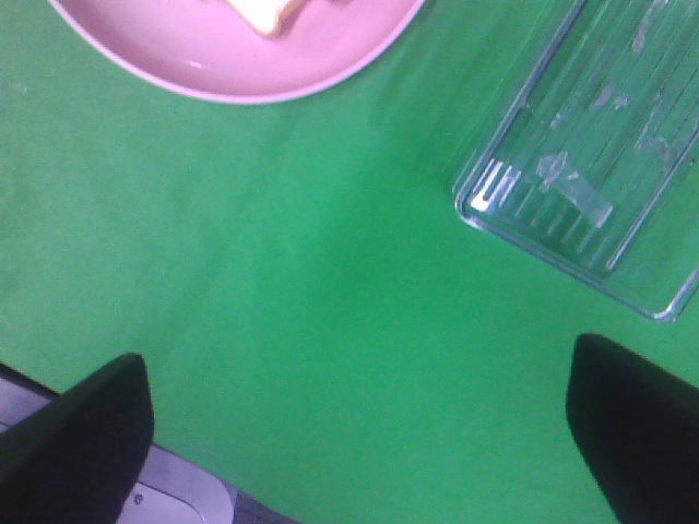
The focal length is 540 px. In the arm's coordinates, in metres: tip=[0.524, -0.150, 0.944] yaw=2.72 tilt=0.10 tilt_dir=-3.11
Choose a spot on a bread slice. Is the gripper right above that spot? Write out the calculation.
Bread slice: at (265, 19)
Going straight down, the gripper lands at: (309, 187)
Offset right in the image ≈ -0.021 m
Offset up in the image ≈ 0.086 m
Image right, in the arm's axes = (cos(yaw), sin(yaw)) = (cos(2.72), sin(2.72)) = (-0.912, 0.409)
Image up, in the arm's axes = (-sin(yaw), cos(yaw)) = (-0.409, -0.912)
Move = offset right * image right + offset up * image up = -0.021 * (-0.912, 0.409) + 0.086 * (-0.409, -0.912) = (-0.016, -0.087) m
Target = tip + move = (0.524, -0.150) + (-0.016, -0.087) = (0.508, -0.237) m
Distance to move = sqrt((-0.016)^2 + (-0.087)^2) = 0.088 m
Lined up (within 0.02 m)? 0.088 >= 0.02, so no
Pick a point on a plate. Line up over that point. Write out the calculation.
Plate: at (192, 48)
Going straight down, the gripper lands at: (309, 187)
Offset right in the image ≈ -0.058 m
Offset up in the image ≈ 0.073 m
Image right, in the arm's axes = (cos(yaw), sin(yaw)) = (cos(2.72), sin(2.72)) = (-0.912, 0.409)
Image up, in the arm's axes = (-sin(yaw), cos(yaw)) = (-0.409, -0.912)
Move = offset right * image right + offset up * image up = -0.058 * (-0.912, 0.409) + 0.073 * (-0.409, -0.912) = (0.023, -0.090) m
Target = tip + move = (0.524, -0.150) + (0.023, -0.090) = (0.547, -0.240) m
Distance to move = sqrt(0.023^2 + (-0.090)^2) = 0.093 m
Lined up before the move (within 0.02 m)? 0.093 >= 0.02, so no
